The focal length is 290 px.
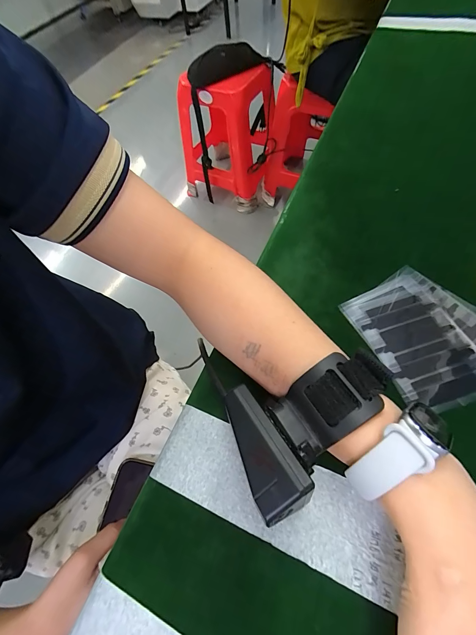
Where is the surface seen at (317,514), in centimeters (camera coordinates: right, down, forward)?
(4.9, 12.0, 17.9)

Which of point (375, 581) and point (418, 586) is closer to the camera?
point (418, 586)

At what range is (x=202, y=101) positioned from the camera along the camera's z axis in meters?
1.042

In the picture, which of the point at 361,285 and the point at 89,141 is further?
the point at 361,285

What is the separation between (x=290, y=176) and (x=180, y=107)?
0.511 m

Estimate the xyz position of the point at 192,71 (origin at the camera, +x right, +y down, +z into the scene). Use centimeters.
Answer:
(-15.1, -81.3, 97.0)

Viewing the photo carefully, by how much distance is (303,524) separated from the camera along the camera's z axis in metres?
0.178

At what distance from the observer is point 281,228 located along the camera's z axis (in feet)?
1.002

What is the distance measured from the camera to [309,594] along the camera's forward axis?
162mm

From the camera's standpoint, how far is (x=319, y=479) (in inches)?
7.42

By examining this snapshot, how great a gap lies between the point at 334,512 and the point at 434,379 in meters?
0.119

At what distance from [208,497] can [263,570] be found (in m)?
0.049

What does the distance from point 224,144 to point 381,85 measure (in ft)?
3.387

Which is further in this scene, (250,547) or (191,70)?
(191,70)

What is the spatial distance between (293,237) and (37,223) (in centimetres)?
21.4

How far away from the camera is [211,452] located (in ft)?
0.659

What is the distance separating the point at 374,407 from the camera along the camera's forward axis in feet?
0.478

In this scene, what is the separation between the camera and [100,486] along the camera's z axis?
15.10 inches

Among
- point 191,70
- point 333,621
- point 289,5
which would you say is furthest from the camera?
point 191,70

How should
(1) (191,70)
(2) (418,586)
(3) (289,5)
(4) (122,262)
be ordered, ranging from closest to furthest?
(2) (418,586), (4) (122,262), (3) (289,5), (1) (191,70)

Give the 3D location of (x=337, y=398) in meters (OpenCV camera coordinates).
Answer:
(0.050, 0.041, 0.148)

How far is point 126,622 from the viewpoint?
16.0cm

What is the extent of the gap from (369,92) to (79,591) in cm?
86.4
